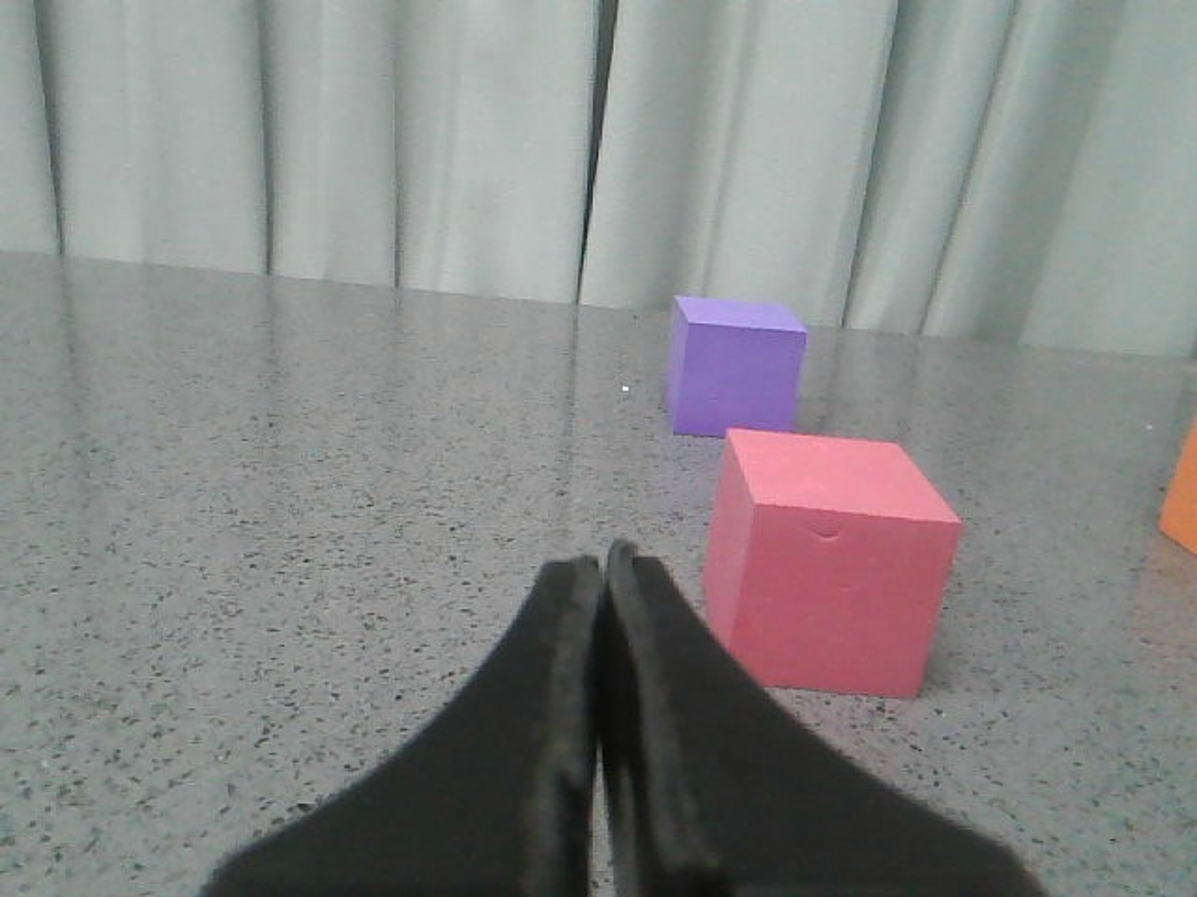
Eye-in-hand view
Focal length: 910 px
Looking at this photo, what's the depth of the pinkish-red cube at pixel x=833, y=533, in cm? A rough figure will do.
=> 26 cm
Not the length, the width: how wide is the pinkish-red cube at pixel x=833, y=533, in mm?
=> 79 mm
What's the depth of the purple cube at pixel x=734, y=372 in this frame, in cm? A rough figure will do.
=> 46 cm
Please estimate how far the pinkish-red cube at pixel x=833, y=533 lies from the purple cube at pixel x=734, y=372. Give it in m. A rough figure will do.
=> 0.20 m
